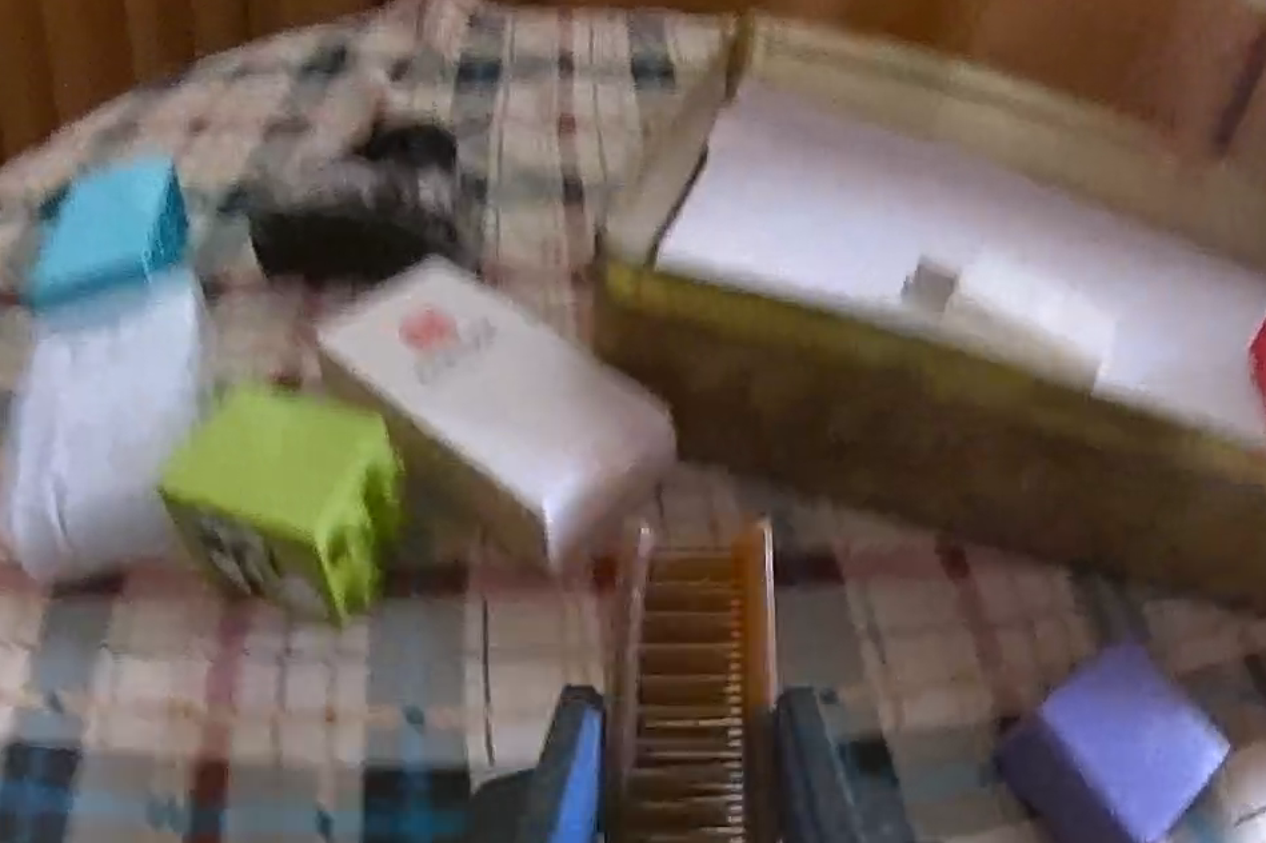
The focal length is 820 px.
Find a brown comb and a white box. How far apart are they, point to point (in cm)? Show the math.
Brown comb: at (698, 820), depth ≈ 10.2 cm
White box: at (496, 402), depth ≈ 16.9 cm
Gap across the image ≈ 7.6 cm
Depth gap = 16.9 - 10.2 = 6.7 cm
Distance = sqrt(gap across the image^2 + depth gap^2) = sqrt(7.6^2 + 6.7^2) = 10.1 cm
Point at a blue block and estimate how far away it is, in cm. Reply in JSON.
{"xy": [110, 235], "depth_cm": 18.3}
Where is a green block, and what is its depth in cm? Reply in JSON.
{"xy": [283, 495], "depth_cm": 14.0}
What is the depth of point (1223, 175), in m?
0.275
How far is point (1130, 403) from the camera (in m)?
0.152
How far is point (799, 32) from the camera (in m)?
0.287
